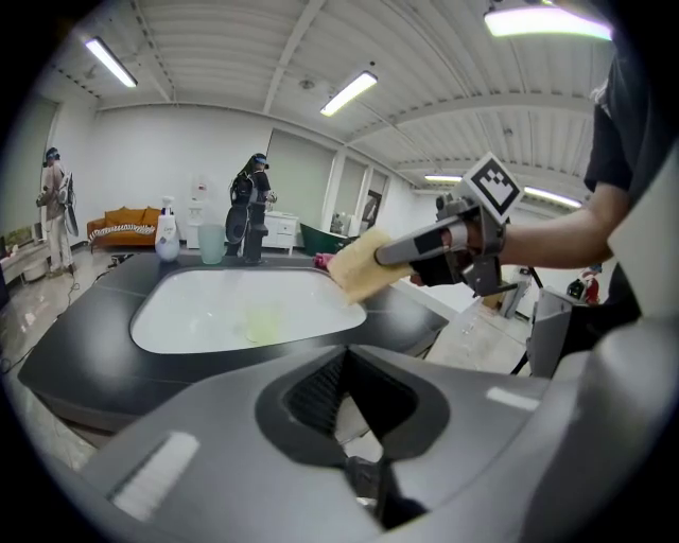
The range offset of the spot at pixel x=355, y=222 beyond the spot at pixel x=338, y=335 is four hundred sixteen centimetres.
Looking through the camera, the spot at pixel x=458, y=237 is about fourteen centimetres away.
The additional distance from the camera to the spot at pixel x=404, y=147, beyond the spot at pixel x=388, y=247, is two hundred eighty-three centimetres.
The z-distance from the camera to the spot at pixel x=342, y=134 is three hundred four centimetres.
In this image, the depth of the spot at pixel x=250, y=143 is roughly two hundred forty-three centimetres.
